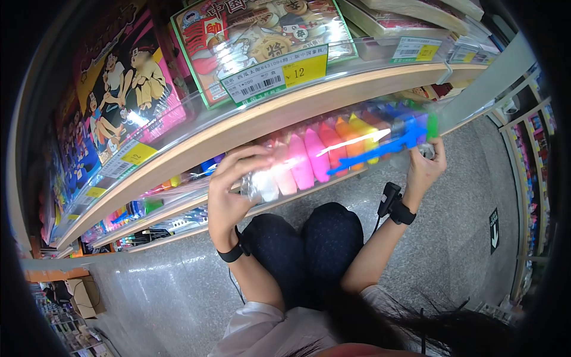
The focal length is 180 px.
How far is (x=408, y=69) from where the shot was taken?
0.138 meters

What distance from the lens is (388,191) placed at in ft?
1.043

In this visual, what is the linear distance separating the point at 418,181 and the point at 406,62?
7.48 inches

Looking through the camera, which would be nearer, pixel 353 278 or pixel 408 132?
pixel 408 132

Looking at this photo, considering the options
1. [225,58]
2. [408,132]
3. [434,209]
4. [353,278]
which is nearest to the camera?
[225,58]

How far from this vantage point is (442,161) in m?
0.205

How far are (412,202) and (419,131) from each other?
5.12 inches

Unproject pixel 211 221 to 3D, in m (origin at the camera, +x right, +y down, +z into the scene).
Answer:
(-0.100, 0.063, 0.233)

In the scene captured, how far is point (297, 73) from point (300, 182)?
124mm

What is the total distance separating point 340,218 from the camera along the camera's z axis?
1.162 ft

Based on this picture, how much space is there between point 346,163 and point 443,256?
2.970 feet

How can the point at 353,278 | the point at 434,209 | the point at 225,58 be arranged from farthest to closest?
the point at 434,209 → the point at 353,278 → the point at 225,58

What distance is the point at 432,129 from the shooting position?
0.188 metres

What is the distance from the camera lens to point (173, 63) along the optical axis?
0.385 feet

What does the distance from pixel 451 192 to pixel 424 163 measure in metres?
0.713

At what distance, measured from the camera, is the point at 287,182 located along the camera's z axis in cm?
21.3

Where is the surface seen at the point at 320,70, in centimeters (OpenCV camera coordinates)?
(2.9, -8.5, 12.8)

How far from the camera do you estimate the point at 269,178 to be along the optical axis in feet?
0.690

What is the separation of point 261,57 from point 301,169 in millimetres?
127

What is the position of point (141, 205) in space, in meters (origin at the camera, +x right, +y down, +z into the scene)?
(-0.330, 0.068, 0.324)

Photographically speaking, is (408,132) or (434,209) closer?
(408,132)

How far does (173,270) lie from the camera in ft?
2.268
